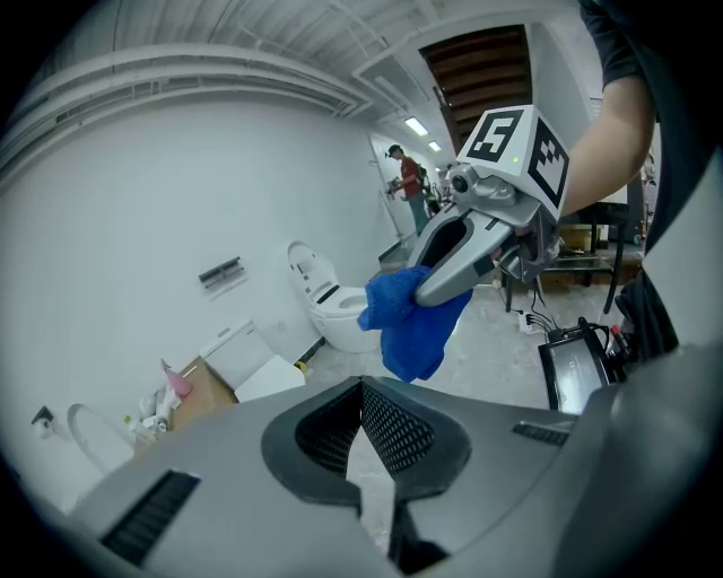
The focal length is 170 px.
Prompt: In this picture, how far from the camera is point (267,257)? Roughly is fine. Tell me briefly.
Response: 1.3 m.

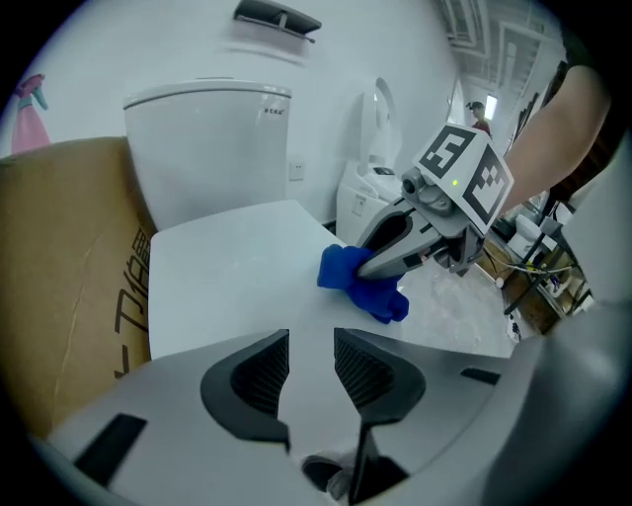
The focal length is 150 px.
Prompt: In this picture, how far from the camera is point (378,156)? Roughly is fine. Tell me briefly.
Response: 0.7 m.

